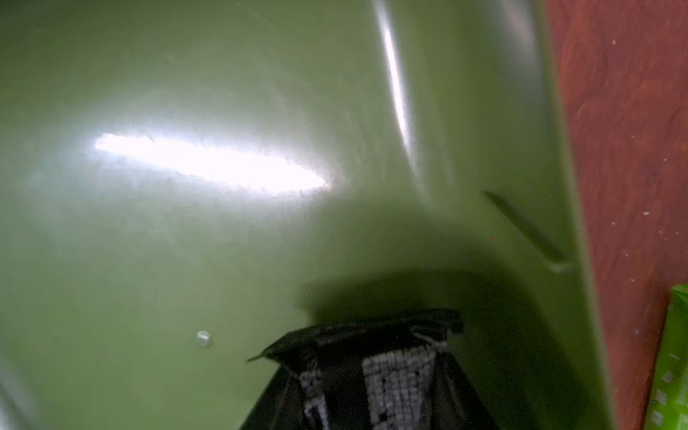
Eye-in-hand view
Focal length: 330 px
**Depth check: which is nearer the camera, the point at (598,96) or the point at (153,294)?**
the point at (153,294)

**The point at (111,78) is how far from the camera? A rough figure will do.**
8 centimeters

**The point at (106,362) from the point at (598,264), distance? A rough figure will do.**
19 centimeters

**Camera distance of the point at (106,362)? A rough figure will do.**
11 centimeters

